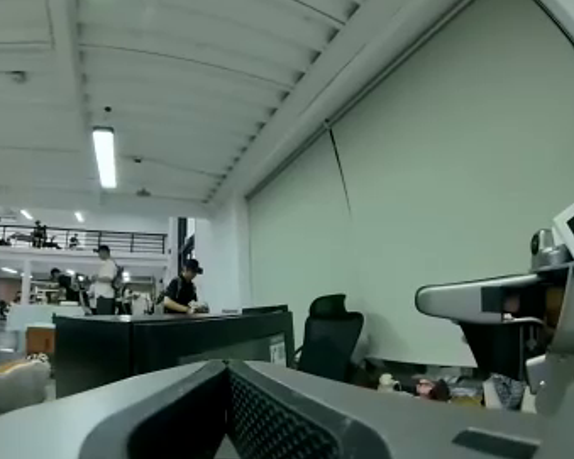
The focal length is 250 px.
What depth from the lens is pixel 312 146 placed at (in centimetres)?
245.7

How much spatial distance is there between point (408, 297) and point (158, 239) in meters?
4.60

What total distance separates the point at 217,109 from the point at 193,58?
629 millimetres

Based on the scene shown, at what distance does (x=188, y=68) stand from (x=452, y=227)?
7.139ft

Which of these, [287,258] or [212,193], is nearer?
[287,258]

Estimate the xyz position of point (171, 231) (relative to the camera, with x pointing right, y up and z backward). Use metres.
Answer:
(-2.313, -0.033, -4.797)

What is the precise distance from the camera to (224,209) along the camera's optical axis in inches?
151.05

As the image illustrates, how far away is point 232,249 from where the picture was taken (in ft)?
11.48

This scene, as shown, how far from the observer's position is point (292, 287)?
8.591ft

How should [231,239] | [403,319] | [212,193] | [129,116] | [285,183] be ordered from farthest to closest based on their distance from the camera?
[212,193] → [231,239] → [285,183] → [129,116] → [403,319]

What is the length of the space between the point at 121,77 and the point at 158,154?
1.22 metres

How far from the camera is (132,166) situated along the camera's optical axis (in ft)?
9.35

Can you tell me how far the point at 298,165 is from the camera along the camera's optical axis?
2.63m

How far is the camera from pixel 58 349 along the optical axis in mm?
376

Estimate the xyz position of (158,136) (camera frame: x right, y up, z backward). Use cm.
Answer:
(-136.3, 104.3, -244.7)

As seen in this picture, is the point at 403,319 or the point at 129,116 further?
the point at 129,116

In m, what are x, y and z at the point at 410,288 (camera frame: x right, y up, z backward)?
(0.803, -0.372, -1.621)

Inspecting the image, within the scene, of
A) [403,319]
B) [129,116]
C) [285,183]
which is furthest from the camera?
[285,183]

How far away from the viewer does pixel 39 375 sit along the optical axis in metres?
1.55

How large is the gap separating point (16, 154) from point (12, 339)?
9.426ft

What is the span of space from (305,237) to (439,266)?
1.26 metres

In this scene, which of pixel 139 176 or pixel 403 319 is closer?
pixel 403 319

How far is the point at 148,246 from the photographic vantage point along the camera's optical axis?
4.58 meters
